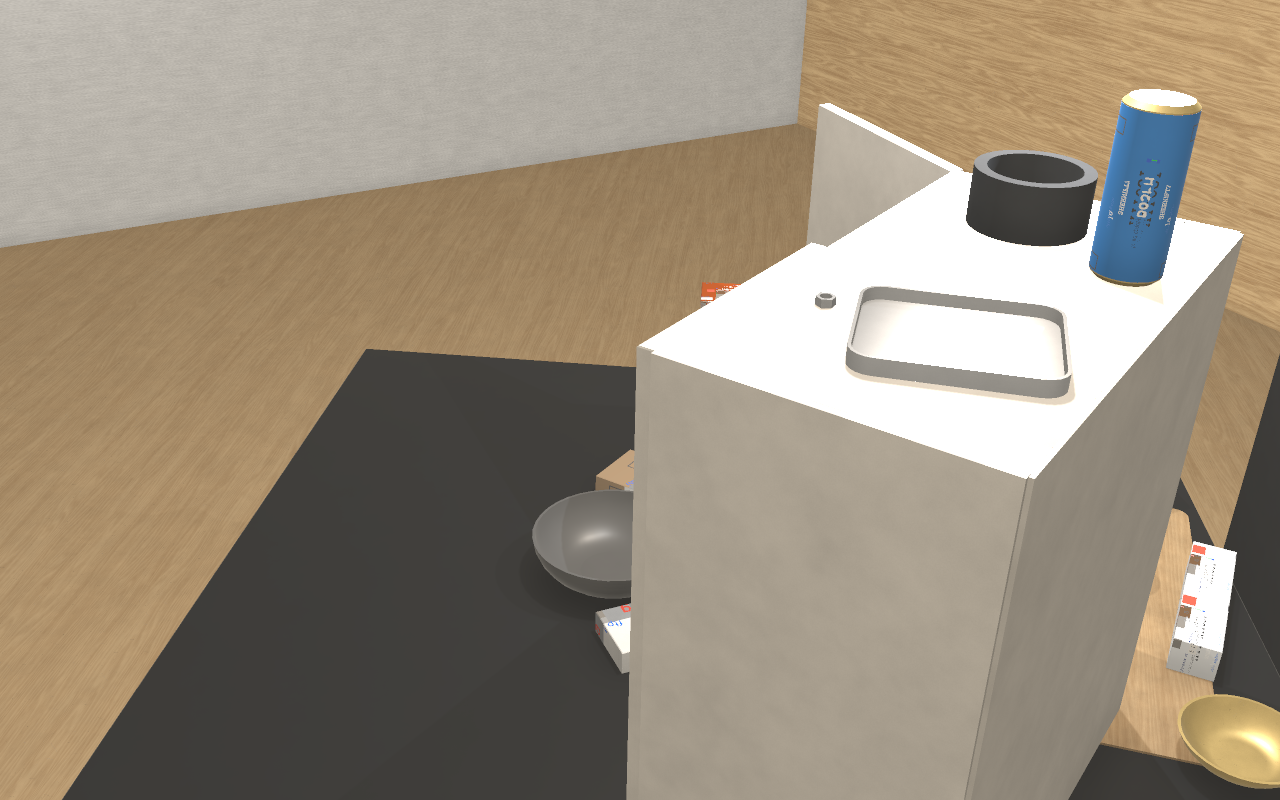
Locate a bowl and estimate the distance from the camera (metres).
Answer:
(1234, 738), 1.242 metres

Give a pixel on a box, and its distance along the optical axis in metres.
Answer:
(1202, 612), 1.358 metres

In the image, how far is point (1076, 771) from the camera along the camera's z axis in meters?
1.163

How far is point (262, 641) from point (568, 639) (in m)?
0.322

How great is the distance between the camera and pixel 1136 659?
4.427 feet

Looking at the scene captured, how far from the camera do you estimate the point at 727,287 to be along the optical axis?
5.084ft

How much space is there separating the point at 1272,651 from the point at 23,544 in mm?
2321

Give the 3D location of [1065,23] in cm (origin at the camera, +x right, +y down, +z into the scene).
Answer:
(137.0, -121.2, 412.1)

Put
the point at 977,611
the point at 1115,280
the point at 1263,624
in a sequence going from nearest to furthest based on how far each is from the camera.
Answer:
the point at 977,611 → the point at 1115,280 → the point at 1263,624

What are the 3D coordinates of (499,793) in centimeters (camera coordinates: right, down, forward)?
(-12.8, 35.9, 116.7)

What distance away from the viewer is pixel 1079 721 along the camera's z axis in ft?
3.574

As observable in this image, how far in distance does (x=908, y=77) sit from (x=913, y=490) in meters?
4.340

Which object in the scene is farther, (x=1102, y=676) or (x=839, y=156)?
(x=839, y=156)

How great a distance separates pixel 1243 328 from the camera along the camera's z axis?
3.720 m

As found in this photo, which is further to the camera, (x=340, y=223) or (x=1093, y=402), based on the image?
(x=340, y=223)

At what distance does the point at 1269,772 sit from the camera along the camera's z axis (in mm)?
1203

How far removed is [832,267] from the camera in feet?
3.150

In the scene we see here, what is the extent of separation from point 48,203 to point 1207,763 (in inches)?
152.79

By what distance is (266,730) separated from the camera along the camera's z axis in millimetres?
1232
